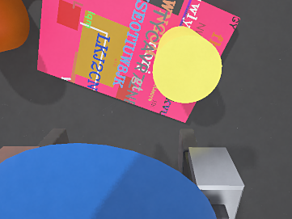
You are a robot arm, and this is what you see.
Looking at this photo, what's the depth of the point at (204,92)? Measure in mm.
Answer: 131mm
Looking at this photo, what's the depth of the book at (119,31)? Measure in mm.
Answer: 197mm
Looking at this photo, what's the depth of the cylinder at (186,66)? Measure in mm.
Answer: 124mm
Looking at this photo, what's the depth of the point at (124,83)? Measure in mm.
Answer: 222mm
